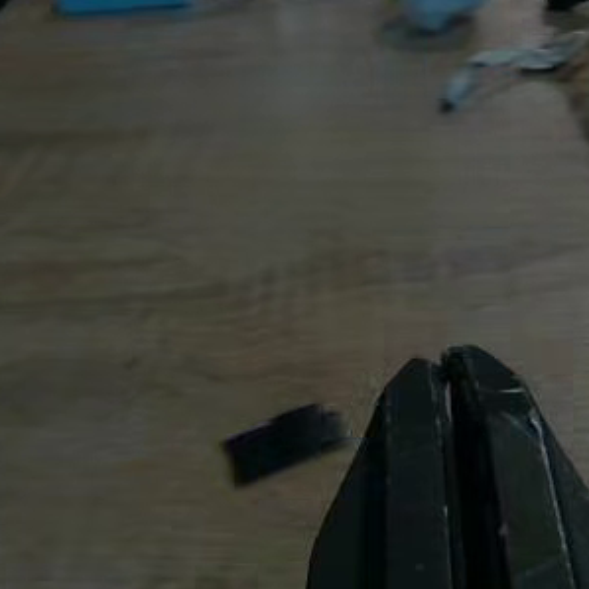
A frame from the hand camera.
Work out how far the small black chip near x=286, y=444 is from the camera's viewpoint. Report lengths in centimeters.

About 24 centimeters

